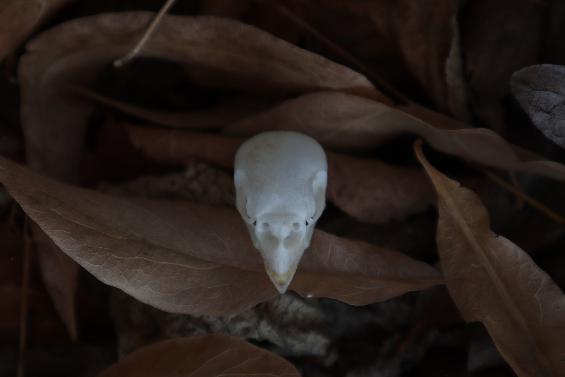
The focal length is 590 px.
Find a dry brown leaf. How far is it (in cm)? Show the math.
Position in the image: (168, 43)
Edges: (21, 91), (363, 77)
Size in pixels = √((363 − 21)² + (91 − 77)²) = 342 px
Real size ≈ 6.3 cm
Distance from the camera = focal length × real size ÷ size in pixels = 590 × 6.3 ÷ 342 = 10.9 cm
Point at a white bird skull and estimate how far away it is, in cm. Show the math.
Position in the image: (280, 197)
Edges: (280, 131), (281, 293)
Size in pixels = √((281 − 280)² + (293 − 131)²) = 162 px
Real size ≈ 2.6 cm
Distance from the camera = focal length × real size ÷ size in pixels = 590 × 2.6 ÷ 162 = 9.5 cm
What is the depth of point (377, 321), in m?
0.110
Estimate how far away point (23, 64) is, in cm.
10.8
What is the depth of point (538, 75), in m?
0.096
